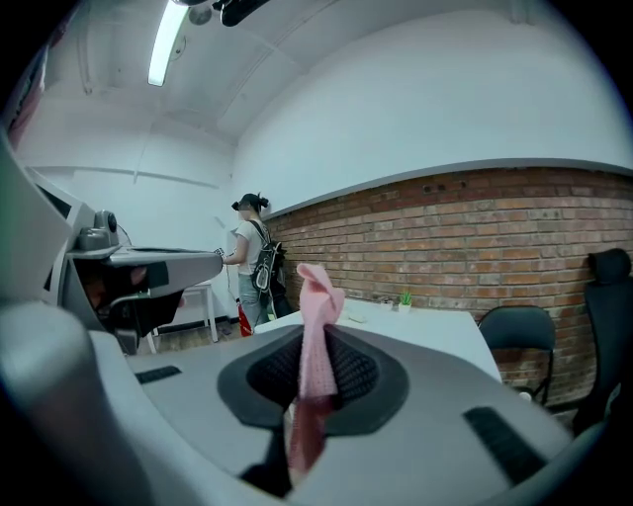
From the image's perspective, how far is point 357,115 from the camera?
28.61 inches

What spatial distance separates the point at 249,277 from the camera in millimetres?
1065

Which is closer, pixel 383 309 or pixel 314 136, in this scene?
pixel 383 309

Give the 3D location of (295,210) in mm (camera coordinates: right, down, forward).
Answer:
(-195, -351, 1301)

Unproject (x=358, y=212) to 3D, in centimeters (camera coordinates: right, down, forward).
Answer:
(26.2, -23.5, 90.8)

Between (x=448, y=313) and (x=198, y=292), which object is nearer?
(x=448, y=313)

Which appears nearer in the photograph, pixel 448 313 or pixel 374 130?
pixel 448 313

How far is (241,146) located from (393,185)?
2447mm

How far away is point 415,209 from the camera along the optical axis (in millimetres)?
687

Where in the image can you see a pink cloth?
(318, 296)

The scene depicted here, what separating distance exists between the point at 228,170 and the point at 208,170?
34.9 cm

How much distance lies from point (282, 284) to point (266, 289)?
7.92 inches

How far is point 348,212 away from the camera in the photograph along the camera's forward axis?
0.95m

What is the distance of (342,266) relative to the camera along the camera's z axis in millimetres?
974

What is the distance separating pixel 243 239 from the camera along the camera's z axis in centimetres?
104.9

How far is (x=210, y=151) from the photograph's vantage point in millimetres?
1897

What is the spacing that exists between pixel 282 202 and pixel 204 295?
6.020 ft

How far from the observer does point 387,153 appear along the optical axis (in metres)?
0.64
